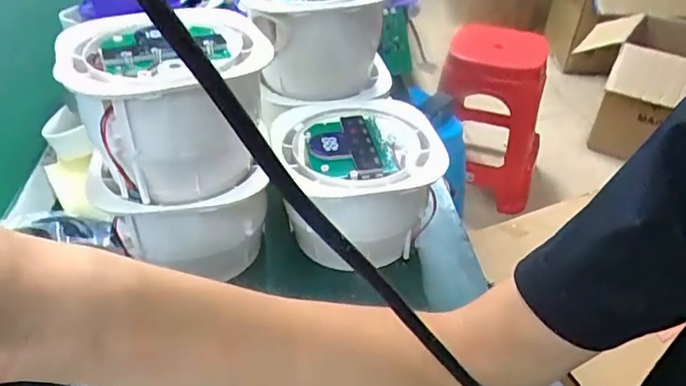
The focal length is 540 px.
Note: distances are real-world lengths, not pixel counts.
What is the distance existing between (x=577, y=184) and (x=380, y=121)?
178.7cm

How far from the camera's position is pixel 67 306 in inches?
6.44

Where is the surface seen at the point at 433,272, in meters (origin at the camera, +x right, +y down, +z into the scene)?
(0.080, 0.070, 0.478)

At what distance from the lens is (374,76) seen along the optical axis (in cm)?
55.8

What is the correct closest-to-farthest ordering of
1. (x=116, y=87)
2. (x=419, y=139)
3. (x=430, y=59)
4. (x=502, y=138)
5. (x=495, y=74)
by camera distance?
(x=116, y=87), (x=419, y=139), (x=495, y=74), (x=502, y=138), (x=430, y=59)

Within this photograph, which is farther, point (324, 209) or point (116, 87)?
point (324, 209)

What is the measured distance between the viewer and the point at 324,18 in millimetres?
452

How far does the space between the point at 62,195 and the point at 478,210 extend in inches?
52.08

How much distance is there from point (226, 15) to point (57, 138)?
0.248m

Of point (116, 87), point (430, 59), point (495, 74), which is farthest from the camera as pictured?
point (430, 59)

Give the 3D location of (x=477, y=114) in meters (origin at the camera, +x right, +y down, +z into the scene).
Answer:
(0.519, -0.303, 2.097)

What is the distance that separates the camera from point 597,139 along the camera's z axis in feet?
6.372

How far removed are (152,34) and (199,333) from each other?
25.9 centimetres

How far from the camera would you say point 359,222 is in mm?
421

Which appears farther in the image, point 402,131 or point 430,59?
point 430,59

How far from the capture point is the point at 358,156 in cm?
44.3

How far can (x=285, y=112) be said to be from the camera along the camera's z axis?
0.493 meters

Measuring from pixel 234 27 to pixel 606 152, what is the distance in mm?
1833

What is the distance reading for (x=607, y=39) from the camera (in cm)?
198.5

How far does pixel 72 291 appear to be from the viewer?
0.536ft

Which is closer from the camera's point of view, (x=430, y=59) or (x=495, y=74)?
(x=495, y=74)

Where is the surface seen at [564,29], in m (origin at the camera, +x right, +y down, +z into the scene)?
(1.027, -0.755, 2.511)

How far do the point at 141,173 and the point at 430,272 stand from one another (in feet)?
0.834
